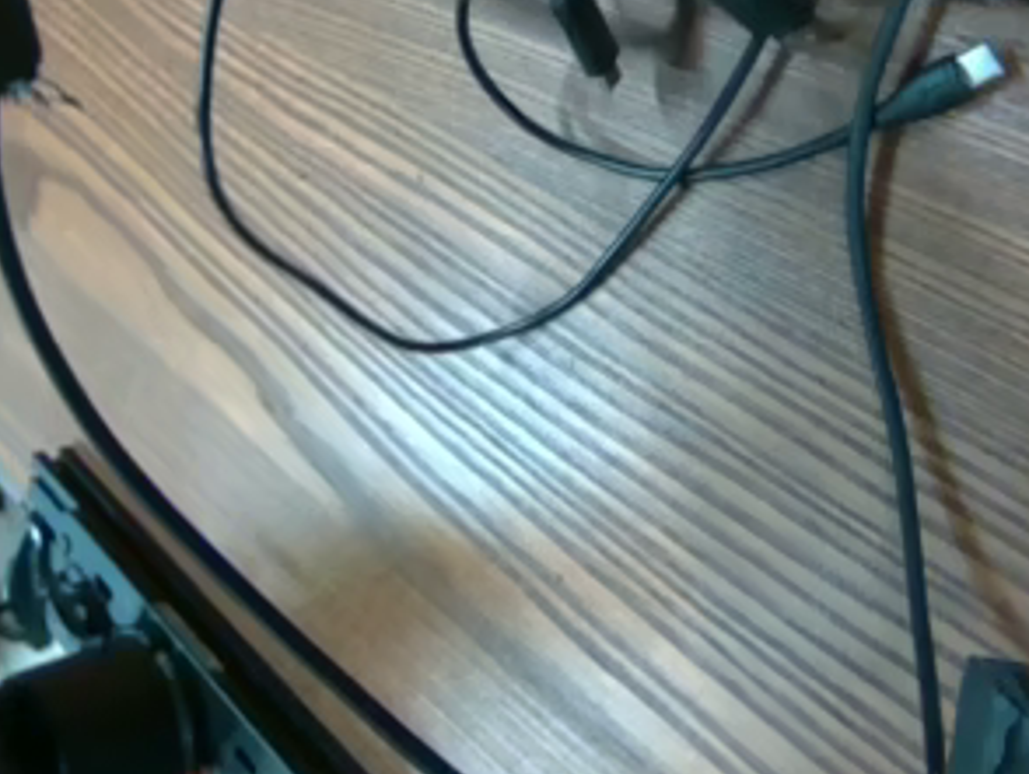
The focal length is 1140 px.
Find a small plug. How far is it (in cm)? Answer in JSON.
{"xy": [950, 78], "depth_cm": 24.5}
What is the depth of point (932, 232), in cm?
25.4
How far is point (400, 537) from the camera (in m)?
0.391
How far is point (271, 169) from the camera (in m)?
0.422
